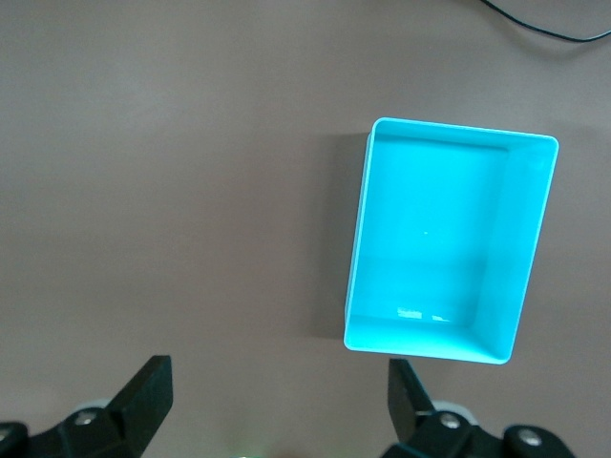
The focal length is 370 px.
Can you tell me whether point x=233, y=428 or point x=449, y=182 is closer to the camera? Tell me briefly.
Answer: That's point x=449, y=182.
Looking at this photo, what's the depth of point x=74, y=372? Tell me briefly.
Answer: Around 25.3 inches.
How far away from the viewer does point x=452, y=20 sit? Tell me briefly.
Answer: 20.8 inches, roughly.
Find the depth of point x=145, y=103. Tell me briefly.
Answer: Depth: 21.9 inches.
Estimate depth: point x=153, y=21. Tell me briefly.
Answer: Estimated at 21.0 inches.
